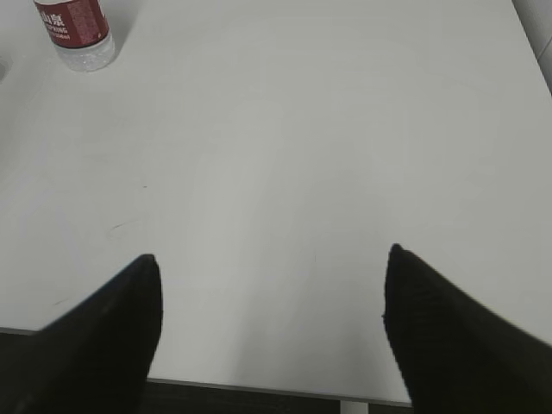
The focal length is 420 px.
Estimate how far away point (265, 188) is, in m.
0.389
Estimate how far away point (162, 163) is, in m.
0.402
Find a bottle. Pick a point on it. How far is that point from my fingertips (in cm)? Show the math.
Where the fingertips would meet: pixel (273, 280), depth ≈ 12.1 cm
Bottle: pixel (75, 23), depth ≈ 42.7 cm
Ahead = object depth - fingertip depth = 42.7 - 12.1 = 30.6 cm
Right of the fingertips ≈ -20.1 cm
Down from the fingertips ≈ -19.3 cm
Distance = sqrt(ahead^2 + right^2 + down^2) = sqrt(30.6^2 + (-20.1)^2 + (-19.3)^2) = 41.4 cm
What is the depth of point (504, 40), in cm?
54.1
